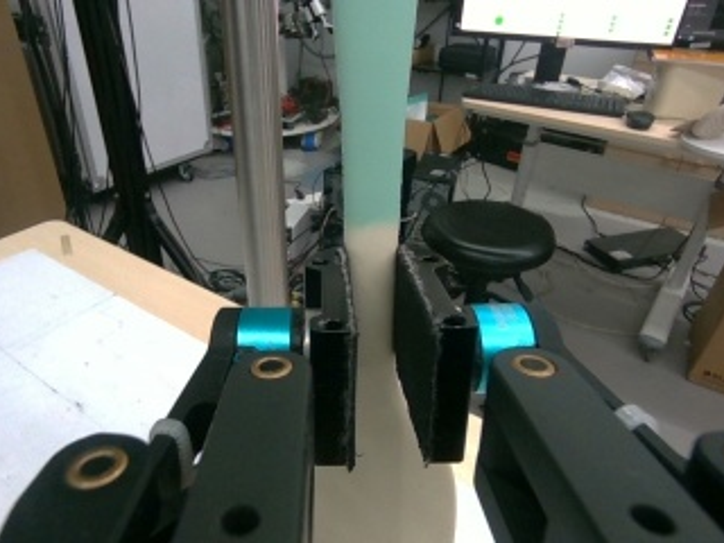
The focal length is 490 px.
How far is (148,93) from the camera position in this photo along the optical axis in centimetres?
214.7

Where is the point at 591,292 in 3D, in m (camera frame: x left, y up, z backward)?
(-0.814, -0.077, -1.825)

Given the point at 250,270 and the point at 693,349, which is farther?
the point at 693,349

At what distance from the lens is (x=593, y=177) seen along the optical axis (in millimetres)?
1778

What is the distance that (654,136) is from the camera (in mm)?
1209

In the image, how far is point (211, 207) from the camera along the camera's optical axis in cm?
226.6

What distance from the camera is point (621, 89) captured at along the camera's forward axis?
153.3cm

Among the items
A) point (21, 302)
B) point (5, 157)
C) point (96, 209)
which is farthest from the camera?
point (96, 209)

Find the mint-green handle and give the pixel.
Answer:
[374, 102]

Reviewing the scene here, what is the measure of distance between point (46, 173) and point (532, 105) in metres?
1.766

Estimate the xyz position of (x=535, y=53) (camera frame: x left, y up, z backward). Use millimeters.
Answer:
(-892, 1134, -2625)

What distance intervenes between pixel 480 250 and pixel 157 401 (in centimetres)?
85.3

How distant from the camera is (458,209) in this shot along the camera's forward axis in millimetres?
1301

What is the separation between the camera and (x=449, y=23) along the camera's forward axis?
3066mm

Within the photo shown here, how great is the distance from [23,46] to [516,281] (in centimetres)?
190.1

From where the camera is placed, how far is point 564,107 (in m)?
1.414

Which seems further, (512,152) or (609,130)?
(512,152)

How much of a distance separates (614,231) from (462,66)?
129.9 centimetres
